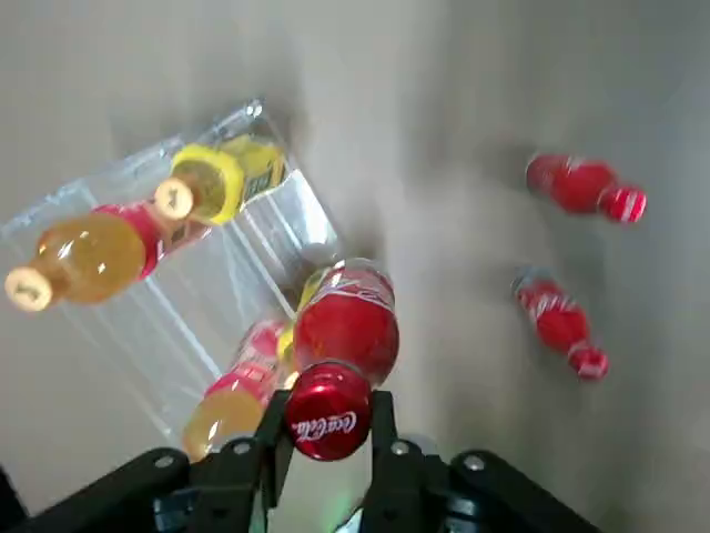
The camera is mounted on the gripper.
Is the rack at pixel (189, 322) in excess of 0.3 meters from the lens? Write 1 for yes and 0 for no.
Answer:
1
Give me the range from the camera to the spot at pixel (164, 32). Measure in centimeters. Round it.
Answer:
Maybe 48 centimeters.
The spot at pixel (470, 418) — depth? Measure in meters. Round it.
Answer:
Close to 0.62 meters.
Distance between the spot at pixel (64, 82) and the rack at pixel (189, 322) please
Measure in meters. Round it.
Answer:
About 0.33 meters apart.
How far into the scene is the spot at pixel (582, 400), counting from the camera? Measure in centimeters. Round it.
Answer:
59 centimeters or so.
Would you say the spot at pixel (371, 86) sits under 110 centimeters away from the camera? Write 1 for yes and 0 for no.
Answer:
1
